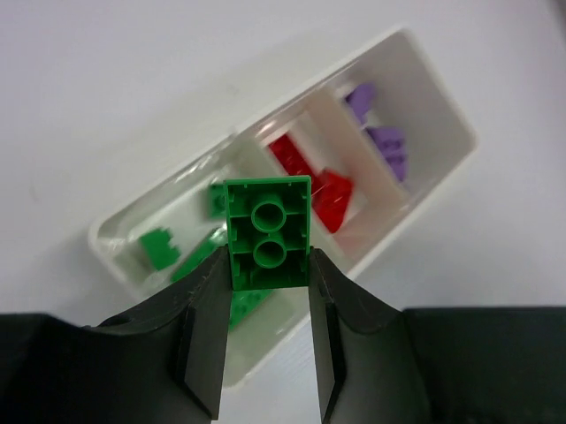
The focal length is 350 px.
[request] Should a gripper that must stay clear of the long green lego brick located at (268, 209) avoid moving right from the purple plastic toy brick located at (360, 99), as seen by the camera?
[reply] no
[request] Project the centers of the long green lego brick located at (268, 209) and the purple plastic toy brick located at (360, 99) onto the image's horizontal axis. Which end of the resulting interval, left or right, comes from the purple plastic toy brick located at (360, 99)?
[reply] right
